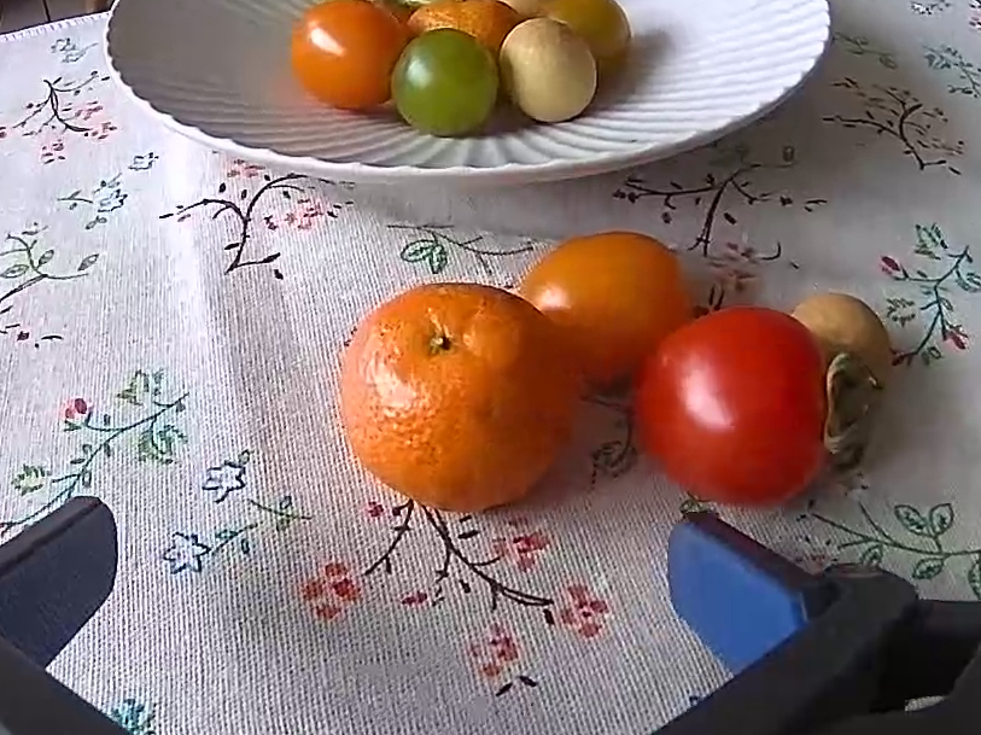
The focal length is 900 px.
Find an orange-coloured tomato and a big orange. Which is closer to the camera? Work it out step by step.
Orange-coloured tomato: at (346, 48), depth ≈ 23.0 cm
Big orange: at (454, 386), depth ≈ 14.6 cm
Depths: 14.6 < 23.0
Closer: big orange
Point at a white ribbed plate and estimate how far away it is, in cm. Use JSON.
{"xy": [729, 16], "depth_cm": 24.2}
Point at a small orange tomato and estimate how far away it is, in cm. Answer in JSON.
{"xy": [614, 293], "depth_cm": 16.9}
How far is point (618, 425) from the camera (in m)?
0.176
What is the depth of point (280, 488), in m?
0.171
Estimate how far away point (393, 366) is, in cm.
15.0
